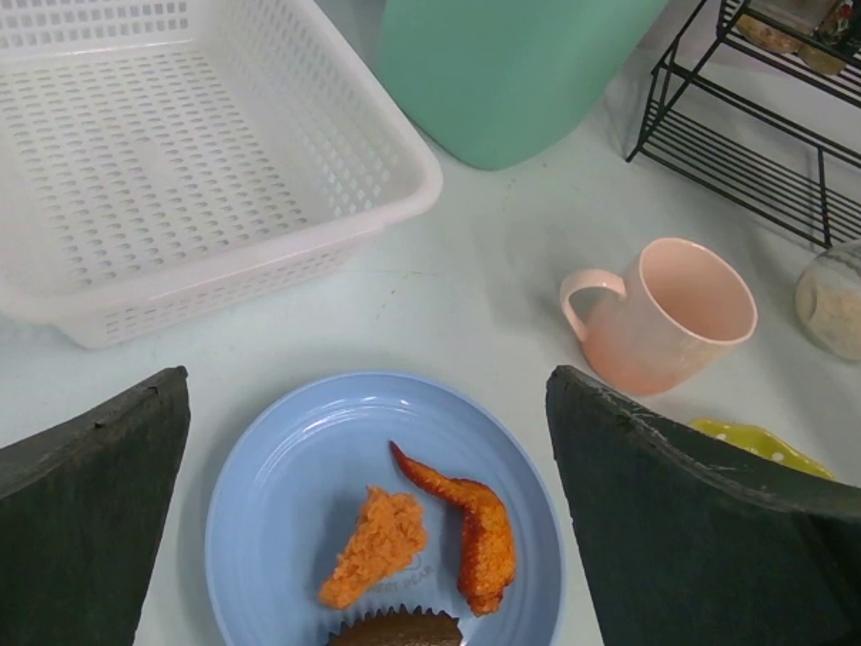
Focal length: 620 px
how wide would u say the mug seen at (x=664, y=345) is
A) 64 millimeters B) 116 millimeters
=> B)
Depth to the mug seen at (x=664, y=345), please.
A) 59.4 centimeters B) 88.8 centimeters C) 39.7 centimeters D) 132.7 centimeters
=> C)
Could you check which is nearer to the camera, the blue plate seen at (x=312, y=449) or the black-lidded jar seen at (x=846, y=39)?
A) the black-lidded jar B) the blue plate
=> B)
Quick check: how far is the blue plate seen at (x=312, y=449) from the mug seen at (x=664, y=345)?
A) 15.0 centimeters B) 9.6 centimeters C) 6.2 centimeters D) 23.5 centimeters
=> D)
